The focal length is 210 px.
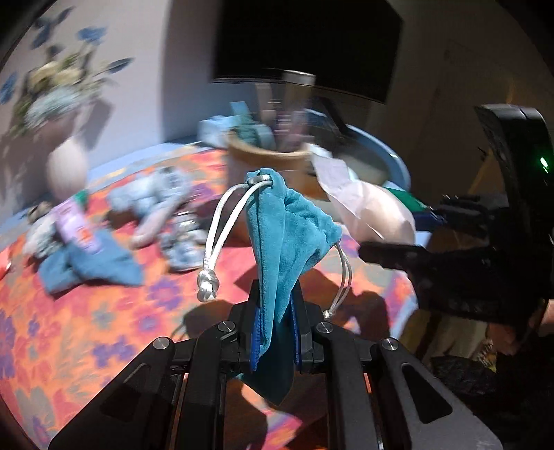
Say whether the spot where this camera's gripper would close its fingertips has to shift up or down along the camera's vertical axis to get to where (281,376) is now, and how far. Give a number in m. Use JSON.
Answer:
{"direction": "down", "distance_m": 0.040}

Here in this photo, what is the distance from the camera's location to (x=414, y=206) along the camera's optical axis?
400 millimetres

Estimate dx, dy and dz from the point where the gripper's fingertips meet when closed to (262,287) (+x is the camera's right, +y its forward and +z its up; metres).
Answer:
(-0.005, -0.038, 0.009)

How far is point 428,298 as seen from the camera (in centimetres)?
8.4

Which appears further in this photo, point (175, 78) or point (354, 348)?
point (175, 78)

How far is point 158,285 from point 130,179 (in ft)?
0.79

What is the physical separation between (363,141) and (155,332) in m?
0.60

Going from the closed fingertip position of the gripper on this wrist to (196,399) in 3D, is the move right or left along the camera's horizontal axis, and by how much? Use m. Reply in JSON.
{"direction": "left", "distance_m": 0.021}

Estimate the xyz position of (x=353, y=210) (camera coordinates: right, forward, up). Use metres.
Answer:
(0.056, 0.145, 0.014)

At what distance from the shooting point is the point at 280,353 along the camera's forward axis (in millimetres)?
93

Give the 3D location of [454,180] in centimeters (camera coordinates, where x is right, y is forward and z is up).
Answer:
(197.4, 168.1, 55.5)

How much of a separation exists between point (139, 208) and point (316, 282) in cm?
23.9

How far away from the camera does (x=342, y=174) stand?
0.520 ft

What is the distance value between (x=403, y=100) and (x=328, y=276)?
173.1 centimetres

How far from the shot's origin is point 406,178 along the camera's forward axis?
1.503 ft

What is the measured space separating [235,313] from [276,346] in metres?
0.03

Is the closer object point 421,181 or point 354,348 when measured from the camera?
point 354,348

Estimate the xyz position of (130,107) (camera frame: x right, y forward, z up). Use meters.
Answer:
(-0.331, 0.343, 0.285)

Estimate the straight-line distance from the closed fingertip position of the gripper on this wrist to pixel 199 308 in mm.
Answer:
105

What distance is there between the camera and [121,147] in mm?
387

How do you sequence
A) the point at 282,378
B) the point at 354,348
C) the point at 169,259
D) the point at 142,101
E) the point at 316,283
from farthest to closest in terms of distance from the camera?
the point at 142,101
the point at 316,283
the point at 169,259
the point at 282,378
the point at 354,348

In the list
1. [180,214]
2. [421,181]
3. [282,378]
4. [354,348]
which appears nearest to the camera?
[354,348]

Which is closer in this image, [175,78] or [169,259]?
[169,259]

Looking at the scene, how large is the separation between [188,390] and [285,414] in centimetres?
14.3

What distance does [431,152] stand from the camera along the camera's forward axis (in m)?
1.80

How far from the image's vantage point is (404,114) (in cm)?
135.0

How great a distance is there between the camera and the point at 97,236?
222 millimetres
